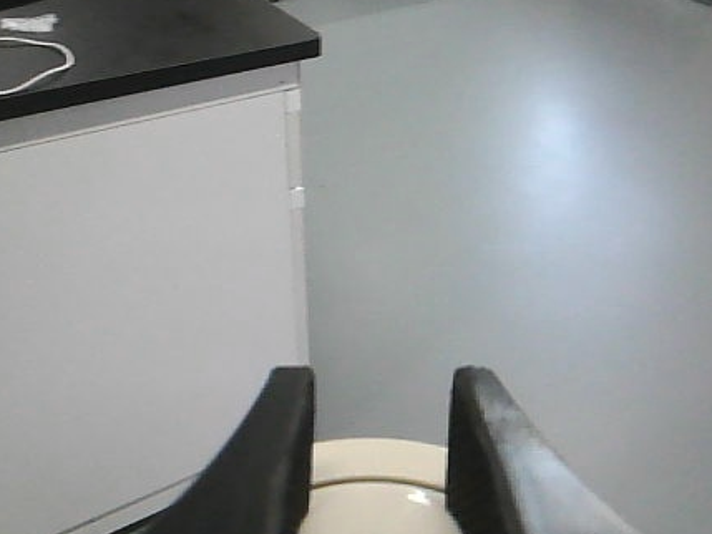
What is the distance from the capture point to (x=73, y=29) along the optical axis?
104.7 cm

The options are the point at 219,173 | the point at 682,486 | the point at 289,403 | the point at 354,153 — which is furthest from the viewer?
the point at 354,153

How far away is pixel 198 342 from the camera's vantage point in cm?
118.8

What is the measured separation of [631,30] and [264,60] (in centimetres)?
268.3

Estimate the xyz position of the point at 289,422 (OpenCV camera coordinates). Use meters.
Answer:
(-0.008, 0.018, 0.098)

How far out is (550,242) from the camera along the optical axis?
6.675 feet

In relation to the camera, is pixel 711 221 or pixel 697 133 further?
pixel 697 133

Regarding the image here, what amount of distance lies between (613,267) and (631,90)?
1109mm

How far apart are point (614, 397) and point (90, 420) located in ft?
3.16

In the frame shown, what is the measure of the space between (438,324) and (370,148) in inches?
33.57

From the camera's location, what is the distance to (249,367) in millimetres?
1270

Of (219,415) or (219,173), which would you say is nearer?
(219,173)

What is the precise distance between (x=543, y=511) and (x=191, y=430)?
49.10 inches

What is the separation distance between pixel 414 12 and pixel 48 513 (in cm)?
281.4

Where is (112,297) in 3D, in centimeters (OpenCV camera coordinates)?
(-31.2, 3.8, 107.2)

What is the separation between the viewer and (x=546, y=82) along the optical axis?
2.87 metres

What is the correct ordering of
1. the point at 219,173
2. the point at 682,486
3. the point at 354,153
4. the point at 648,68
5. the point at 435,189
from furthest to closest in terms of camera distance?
1. the point at 648,68
2. the point at 354,153
3. the point at 435,189
4. the point at 682,486
5. the point at 219,173

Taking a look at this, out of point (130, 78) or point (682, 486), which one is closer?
point (130, 78)

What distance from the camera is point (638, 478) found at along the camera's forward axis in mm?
1435

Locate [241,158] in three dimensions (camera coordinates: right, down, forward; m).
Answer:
(-0.147, -0.141, 1.060)

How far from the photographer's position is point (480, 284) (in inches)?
74.82

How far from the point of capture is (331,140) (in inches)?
99.78

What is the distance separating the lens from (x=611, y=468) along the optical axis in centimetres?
145.4
